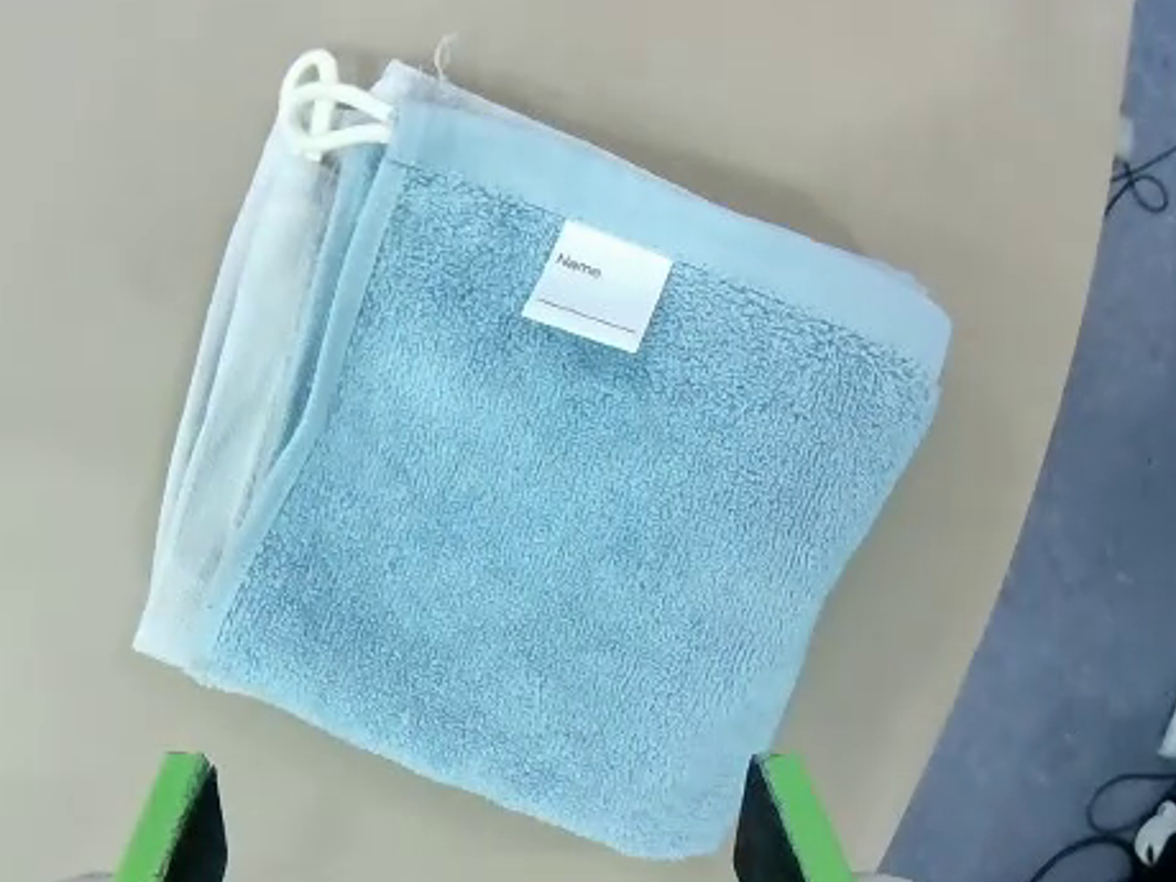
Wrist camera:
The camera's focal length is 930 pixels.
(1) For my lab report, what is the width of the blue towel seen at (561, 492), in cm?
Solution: 20.6cm.
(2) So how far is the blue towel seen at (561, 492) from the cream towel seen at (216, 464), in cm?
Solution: 10.0cm.
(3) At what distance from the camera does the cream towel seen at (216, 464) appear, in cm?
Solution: 26.3cm.
